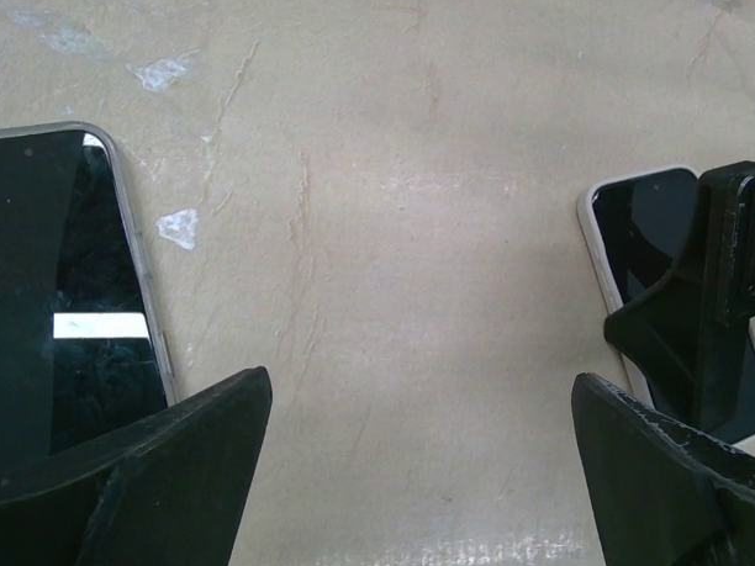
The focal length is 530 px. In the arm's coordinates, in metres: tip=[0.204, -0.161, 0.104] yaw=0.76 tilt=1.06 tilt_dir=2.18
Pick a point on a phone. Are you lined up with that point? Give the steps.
Phone: pixel (41, 342)
Where the gripper would land if lowered vertically: (371, 390)
Gap right in the image ≈ -0.126 m
Gap up in the image ≈ 0.015 m
Image right, in the arm's axes = (cos(yaw), sin(yaw)) = (cos(0.76), sin(0.76)) = (0.725, 0.689)
Image up, in the arm's axes = (-sin(yaw), cos(yaw)) = (-0.689, 0.725)
Move = gap right × image right + gap up × image up = -0.126 × (0.725, 0.689) + 0.015 × (-0.689, 0.725) = (-0.102, -0.076) m
Target = tip + move = (0.204, -0.161) + (-0.102, -0.076) = (0.102, -0.237) m
Distance to move = √((-0.102)² + (-0.076)²) = 0.127 m
Lined up (within 0.02 m)? 0.127 ≥ 0.02, so no
